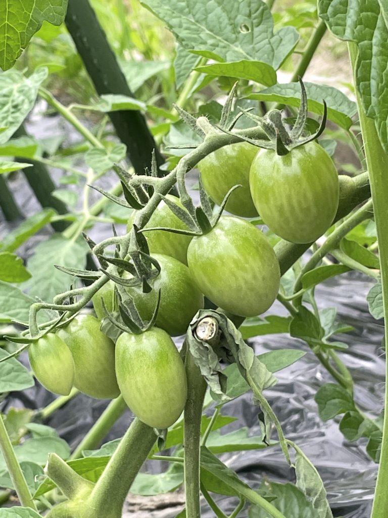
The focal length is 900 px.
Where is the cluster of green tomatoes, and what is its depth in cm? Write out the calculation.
Pixel: (194, 276)
Opposite edges: (68, 392), (323, 150)
Size in pixels = √((323 - 68)² + (392 - 150)²) = 352 px
Real size ≈ 12.3 cm
Depth = focal length × real size / size in pixels = 900 × 12.3 / 352 = 31.4 cm
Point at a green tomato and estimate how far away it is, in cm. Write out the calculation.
Pixel: (296, 191)
Opposite edges: (273, 150), (312, 241)
Size in pixels = √((312 - 273)² + (241 - 150)²) = 99 px
Real size ≈ 3.4 cm
Depth = focal length × real size / size in pixels = 900 × 3.4 / 99 = 30.9 cm
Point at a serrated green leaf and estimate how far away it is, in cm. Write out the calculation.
Pixel: (313, 100)
Opposite edges: (251, 93), (356, 110)
Size in pixels = √((356 - 251)² + (110 - 93)²) = 106 px
Real size ≈ 4.6 cm
Depth = focal length × real size / size in pixels = 900 × 4.6 / 106 = 39.1 cm
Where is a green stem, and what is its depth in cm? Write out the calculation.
Pixel: (333, 242)
Opposite edges: (294, 304), (370, 199)
Size in pixels = √((370 - 294)² + (304 - 199)²) = 130 px
Real size ≈ 6.0 cm
Depth = focal length × real size / size in pixels = 900 × 6.0 / 130 = 41.5 cm
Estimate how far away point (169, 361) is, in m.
0.310
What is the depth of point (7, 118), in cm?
53.8
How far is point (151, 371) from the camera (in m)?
0.308
